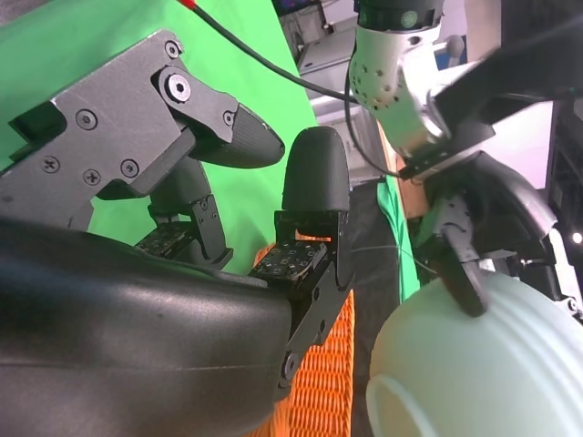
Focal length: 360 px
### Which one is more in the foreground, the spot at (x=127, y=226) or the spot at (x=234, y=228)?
the spot at (x=127, y=226)

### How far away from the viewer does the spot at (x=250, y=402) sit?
around 9.1 cm

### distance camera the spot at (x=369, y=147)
around 230.0 cm

